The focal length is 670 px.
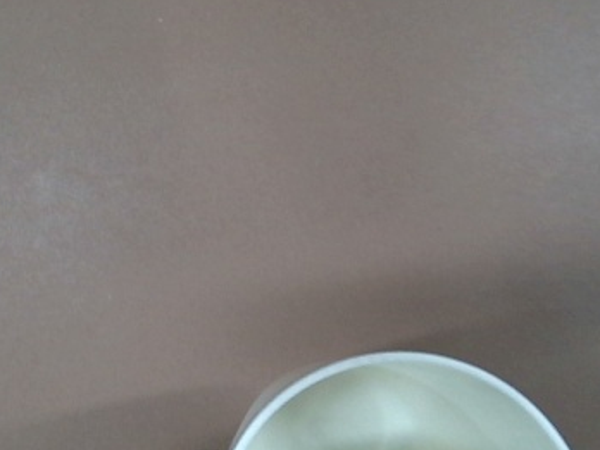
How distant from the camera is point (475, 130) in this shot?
0.284 metres

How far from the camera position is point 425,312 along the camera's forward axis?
27.8 cm

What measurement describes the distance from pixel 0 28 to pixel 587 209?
0.835 feet

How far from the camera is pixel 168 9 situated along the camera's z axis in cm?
27.8

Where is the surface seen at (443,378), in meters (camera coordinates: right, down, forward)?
(0.037, 0.039, 0.171)

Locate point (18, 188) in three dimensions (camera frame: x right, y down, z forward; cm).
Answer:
(-11.6, -1.5, 27.0)

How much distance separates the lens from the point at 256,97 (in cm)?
27.9

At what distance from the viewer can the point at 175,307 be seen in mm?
271

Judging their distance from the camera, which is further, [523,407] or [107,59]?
[107,59]

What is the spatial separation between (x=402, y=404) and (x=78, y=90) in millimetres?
179

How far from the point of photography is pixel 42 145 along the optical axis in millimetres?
271

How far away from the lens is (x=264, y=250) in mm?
275

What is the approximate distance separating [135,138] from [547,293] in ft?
0.599

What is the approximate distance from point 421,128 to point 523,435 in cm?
15.1

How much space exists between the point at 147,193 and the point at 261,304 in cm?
6.5

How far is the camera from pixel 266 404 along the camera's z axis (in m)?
0.145

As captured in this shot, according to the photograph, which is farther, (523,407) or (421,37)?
(421,37)

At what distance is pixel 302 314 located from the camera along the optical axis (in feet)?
0.901

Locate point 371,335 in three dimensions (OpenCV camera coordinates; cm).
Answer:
(2.9, 4.6, 27.6)

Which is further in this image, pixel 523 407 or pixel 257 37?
pixel 257 37
